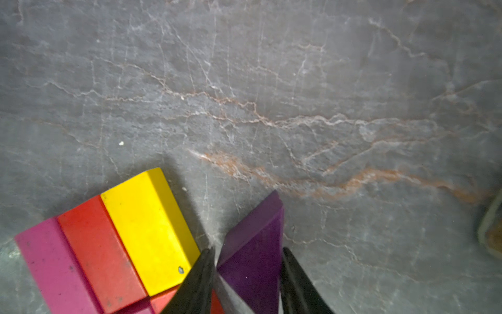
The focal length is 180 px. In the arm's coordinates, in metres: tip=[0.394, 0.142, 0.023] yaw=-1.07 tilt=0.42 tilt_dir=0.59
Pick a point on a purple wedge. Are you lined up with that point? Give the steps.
Purple wedge: pixel (252, 252)
Going straight down, the gripper lands at: (246, 256)
Offset right in the image: about 0.004 m
Offset up in the image: about 0.011 m
Image right, in the arm's axes = (cos(yaw), sin(yaw)) = (cos(-1.07), sin(-1.07)) = (0.480, -0.877)
Image up, in the arm's axes = (-sin(yaw), cos(yaw)) = (0.877, 0.480)
Move = offset right * image right + offset up * image up = 0.004 * (0.480, -0.877) + 0.011 * (0.877, 0.480) = (0.012, 0.002) m
Target = tip + move = (0.394, 0.142) + (0.012, 0.002) = (0.406, 0.144) m
Distance to move = sqrt(0.012^2 + 0.002^2) = 0.012 m
Lined up (within 0.02 m)? 0.012 < 0.02, so yes
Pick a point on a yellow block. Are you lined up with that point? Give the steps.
Yellow block: pixel (146, 231)
Going straight down, the gripper lands at: (246, 256)
Offset right in the image: about -0.055 m
Offset up in the image: about 0.013 m
Image right, in the arm's axes = (cos(yaw), sin(yaw)) = (cos(-1.07), sin(-1.07)) = (0.480, -0.877)
Image up, in the arm's axes = (-sin(yaw), cos(yaw)) = (0.877, 0.480)
Move = offset right * image right + offset up * image up = -0.055 * (0.480, -0.877) + 0.013 * (0.877, 0.480) = (-0.015, 0.054) m
Target = tip + move = (0.394, 0.142) + (-0.015, 0.054) = (0.379, 0.196) m
Distance to move = sqrt((-0.015)^2 + 0.054^2) = 0.056 m
Lined up (within 0.02 m)? 0.056 >= 0.02, so no
